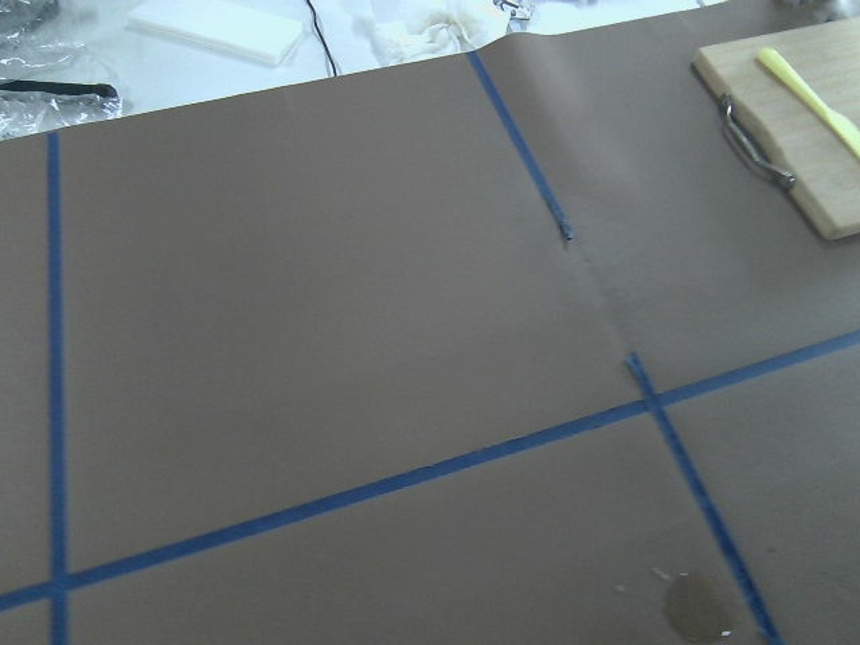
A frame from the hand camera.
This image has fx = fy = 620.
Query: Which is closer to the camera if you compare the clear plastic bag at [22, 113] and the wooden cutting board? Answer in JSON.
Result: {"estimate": "wooden cutting board"}
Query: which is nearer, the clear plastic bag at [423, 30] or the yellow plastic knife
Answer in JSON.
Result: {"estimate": "yellow plastic knife"}
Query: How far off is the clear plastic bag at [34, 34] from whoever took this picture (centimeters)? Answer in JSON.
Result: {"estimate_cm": 73}
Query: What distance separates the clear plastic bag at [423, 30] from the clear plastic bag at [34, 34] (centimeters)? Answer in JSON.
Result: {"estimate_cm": 46}
